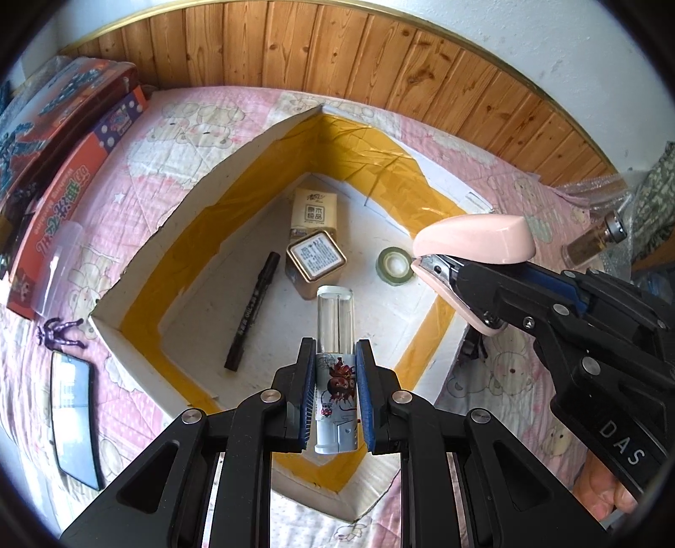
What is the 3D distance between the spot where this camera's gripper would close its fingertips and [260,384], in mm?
147

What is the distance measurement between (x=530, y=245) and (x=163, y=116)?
0.578m

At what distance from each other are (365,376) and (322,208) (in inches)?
9.43

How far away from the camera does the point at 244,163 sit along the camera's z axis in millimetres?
212

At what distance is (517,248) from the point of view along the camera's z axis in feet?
0.271

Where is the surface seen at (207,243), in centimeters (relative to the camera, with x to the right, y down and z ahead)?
(-12.3, -3.5, 23.2)

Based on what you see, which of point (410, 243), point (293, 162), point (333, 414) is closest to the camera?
point (333, 414)

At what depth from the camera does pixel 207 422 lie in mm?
65

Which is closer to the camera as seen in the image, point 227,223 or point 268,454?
point 268,454

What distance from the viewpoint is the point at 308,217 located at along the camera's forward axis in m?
0.289

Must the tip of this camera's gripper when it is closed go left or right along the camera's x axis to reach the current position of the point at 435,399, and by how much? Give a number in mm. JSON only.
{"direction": "right", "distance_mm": 64}

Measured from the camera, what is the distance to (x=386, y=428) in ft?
0.229

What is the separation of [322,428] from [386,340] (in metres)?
0.190

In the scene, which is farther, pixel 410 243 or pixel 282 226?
pixel 410 243

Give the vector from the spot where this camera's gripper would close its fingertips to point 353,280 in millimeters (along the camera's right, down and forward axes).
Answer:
(22, -33, 168)

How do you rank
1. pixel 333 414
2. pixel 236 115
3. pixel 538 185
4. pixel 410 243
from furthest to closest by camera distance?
pixel 538 185 > pixel 236 115 > pixel 410 243 > pixel 333 414

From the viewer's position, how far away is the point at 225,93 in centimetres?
39.4

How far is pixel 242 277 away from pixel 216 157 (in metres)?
0.207

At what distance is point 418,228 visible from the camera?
0.318m

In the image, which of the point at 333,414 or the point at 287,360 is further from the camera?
the point at 287,360

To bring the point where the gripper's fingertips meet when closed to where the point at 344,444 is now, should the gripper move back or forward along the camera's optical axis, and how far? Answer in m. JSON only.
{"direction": "back", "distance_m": 0.033}

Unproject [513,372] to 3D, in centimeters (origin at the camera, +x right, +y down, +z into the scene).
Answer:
(26.2, 13.6, 29.5)

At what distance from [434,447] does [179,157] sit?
44.4cm

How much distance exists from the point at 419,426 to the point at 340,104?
540 mm

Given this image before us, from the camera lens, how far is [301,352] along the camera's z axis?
0.351 ft

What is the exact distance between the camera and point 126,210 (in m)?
0.273

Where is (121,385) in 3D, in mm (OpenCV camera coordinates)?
(-235, 117, 197)
